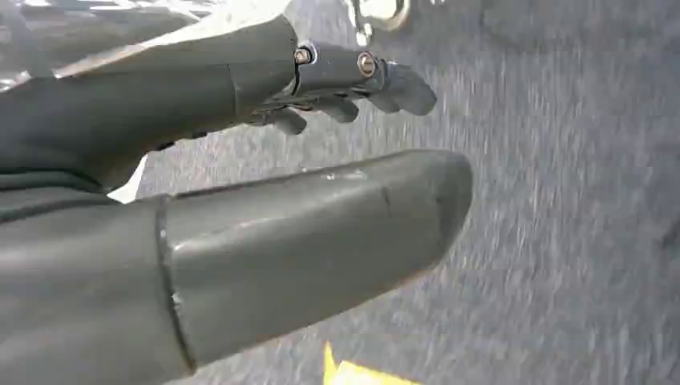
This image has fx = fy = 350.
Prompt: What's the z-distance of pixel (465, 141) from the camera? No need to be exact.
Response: 57 centimetres

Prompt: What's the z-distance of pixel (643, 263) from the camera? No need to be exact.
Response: 44 centimetres

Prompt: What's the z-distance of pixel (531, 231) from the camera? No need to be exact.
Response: 50 centimetres

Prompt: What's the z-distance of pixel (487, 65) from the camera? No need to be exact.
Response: 57 centimetres

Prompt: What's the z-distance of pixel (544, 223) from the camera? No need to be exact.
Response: 50 centimetres

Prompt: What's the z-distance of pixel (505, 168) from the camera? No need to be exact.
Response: 53 centimetres

